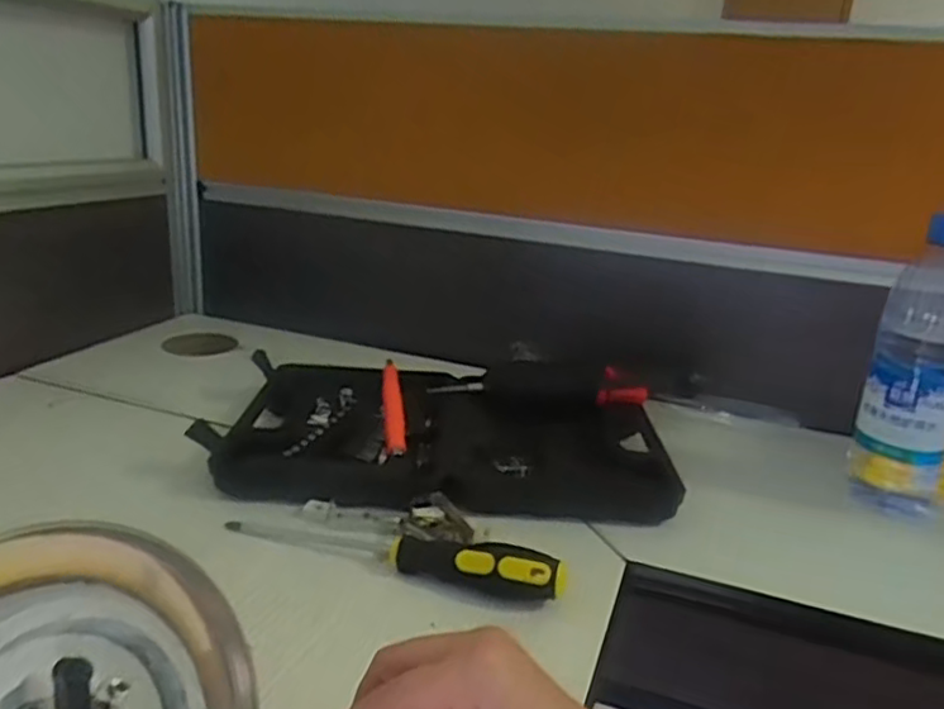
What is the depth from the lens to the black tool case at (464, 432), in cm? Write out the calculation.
Edge pixels: (185, 432), (673, 463)
Actual span parallel to the image plane ≈ 40.1 cm
Apparent span = √((673 - 185)² + (463 - 432)²) = 489 px
Focal length ≈ 750 px
Depth = focal length × actual span / apparent span = 750 × 40.1 / 489 = 61.5 cm
